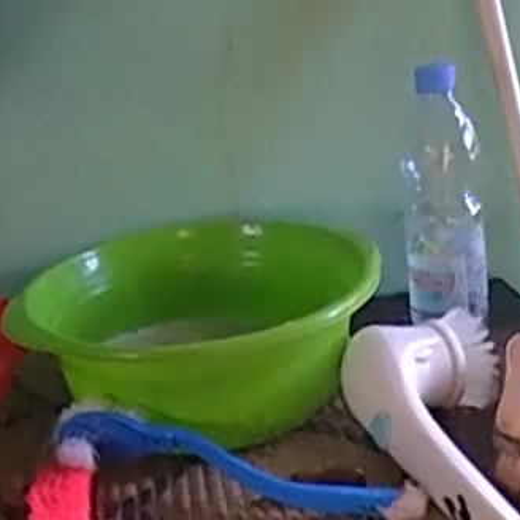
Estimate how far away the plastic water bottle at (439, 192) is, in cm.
78.7
